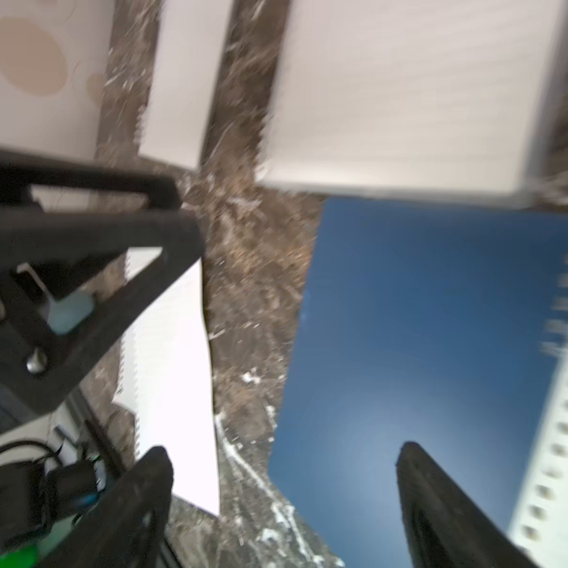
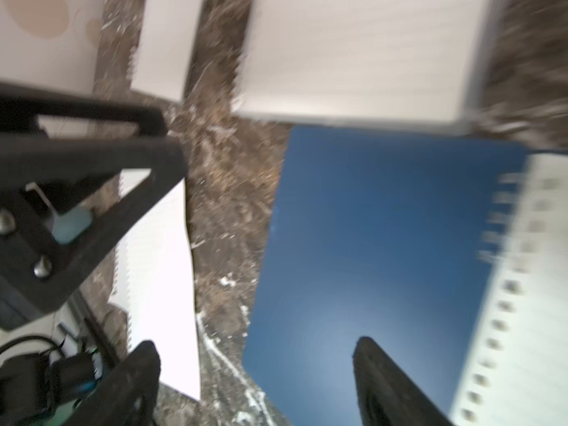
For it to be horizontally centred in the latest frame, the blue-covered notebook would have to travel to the left.
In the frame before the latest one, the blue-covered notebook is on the right.
